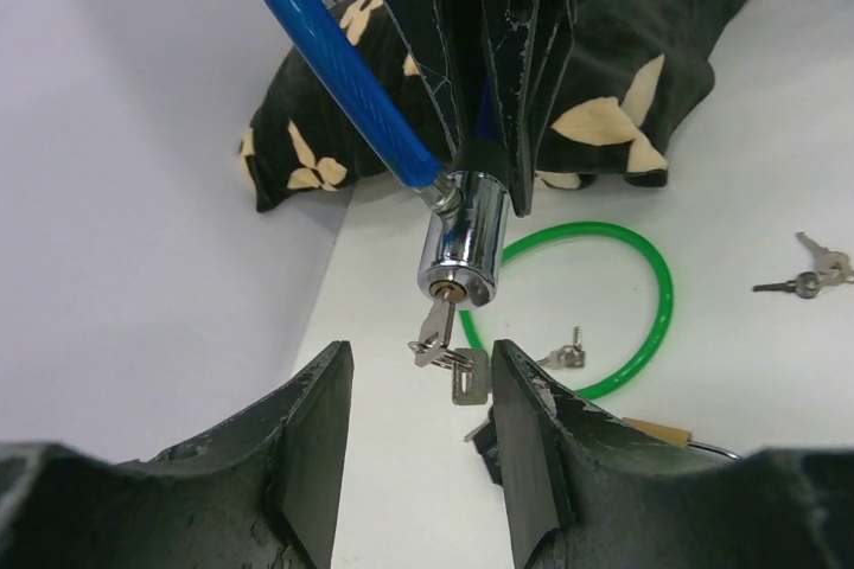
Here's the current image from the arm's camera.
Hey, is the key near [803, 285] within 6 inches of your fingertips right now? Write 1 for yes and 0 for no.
0
